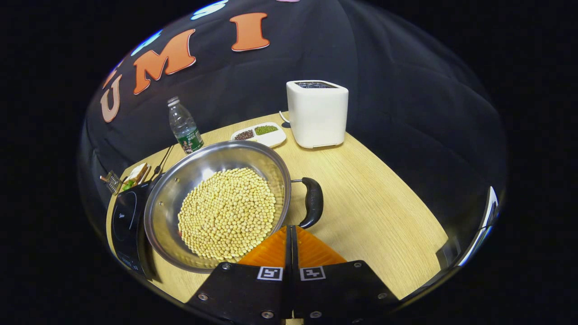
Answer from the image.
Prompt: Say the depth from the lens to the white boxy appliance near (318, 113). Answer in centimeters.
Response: The camera is 26.6 cm from the white boxy appliance near (318, 113).

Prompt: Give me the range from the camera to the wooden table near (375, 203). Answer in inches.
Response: It's about 8.0 in away.

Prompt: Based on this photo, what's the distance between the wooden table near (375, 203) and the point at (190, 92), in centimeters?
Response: Around 74.9 cm, point to point.

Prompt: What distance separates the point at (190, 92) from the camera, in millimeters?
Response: Somewhere near 432 mm.

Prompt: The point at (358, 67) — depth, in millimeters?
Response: 475 mm from the camera.

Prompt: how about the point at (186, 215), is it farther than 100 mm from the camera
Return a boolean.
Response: True

